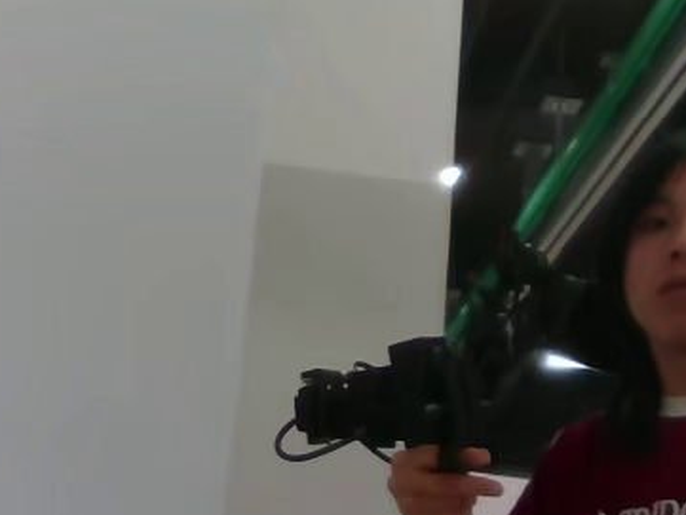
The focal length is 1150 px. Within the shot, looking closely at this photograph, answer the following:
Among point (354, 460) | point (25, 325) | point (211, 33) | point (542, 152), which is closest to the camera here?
point (25, 325)

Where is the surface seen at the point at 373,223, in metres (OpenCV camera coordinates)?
(0.055, -0.062, 2.121)

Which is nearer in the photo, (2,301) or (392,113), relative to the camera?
(2,301)

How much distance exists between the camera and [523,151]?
19.548 ft

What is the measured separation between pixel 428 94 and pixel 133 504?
4.985 ft

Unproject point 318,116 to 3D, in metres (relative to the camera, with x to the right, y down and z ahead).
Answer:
(-0.047, -0.261, 2.178)

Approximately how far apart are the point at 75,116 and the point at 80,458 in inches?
11.64

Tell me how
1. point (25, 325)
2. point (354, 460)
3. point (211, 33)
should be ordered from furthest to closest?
point (354, 460) > point (211, 33) > point (25, 325)

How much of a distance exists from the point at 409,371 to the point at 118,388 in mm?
235

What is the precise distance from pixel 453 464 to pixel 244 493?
102.1cm

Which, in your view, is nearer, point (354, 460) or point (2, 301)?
point (2, 301)

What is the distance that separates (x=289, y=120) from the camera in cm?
216.2

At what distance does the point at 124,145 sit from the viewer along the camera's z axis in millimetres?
969

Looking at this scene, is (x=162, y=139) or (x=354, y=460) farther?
(x=354, y=460)

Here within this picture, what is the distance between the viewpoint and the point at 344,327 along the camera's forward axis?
2.034m

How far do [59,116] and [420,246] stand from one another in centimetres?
122.8

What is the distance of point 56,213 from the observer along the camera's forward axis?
922 millimetres

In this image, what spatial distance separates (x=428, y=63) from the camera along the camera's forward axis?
89.55 inches

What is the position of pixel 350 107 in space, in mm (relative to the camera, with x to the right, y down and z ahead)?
(13, -280, 2200)

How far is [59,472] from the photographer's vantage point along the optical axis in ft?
2.749

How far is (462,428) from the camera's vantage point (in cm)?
92.5

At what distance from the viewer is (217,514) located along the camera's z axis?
864 mm

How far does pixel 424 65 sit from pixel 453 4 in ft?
0.503
